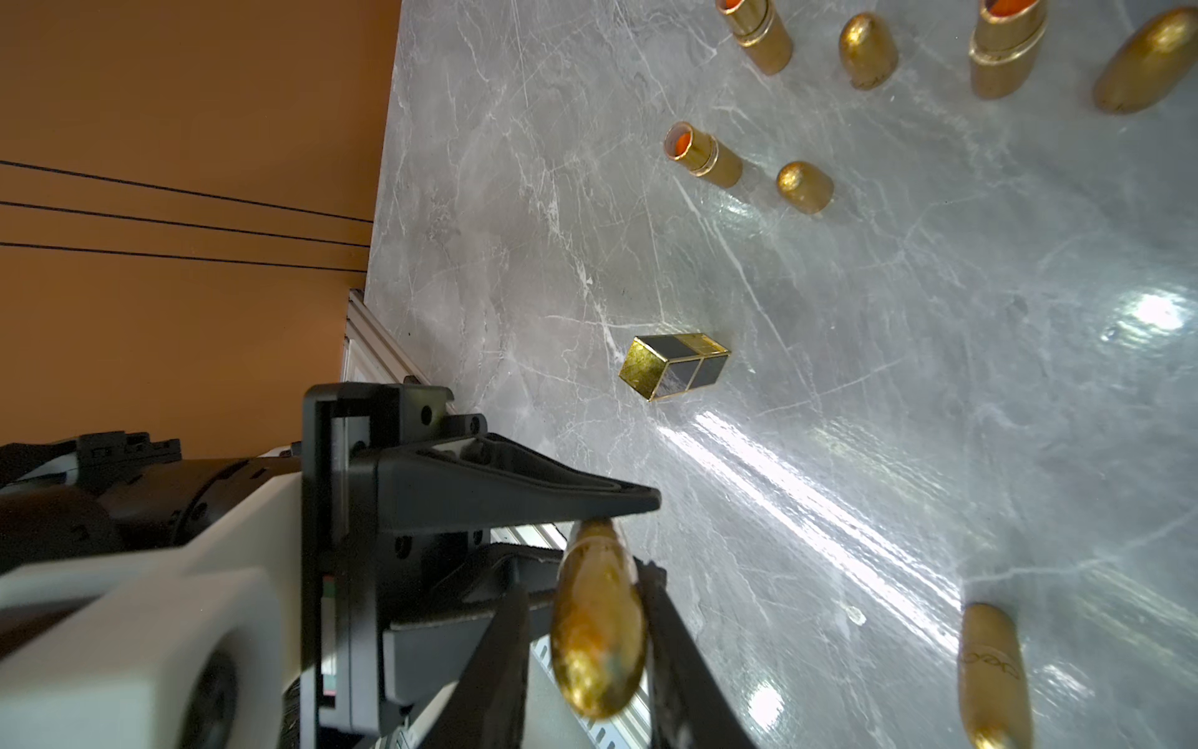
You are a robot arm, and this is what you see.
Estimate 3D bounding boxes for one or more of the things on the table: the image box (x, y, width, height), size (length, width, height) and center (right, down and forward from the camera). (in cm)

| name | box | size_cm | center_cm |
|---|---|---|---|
| black and gold box | [620, 333, 109, 68] | [2.4, 2.4, 7.5] | [4.8, -0.7, 23.6] |

